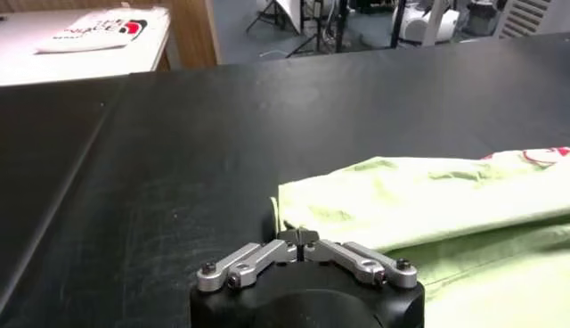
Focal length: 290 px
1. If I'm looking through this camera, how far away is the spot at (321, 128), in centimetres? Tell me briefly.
It's about 41.6cm away.
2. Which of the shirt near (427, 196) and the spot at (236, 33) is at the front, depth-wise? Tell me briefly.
Going with the shirt near (427, 196).
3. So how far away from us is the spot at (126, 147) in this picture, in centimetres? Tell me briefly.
39.3cm or so.
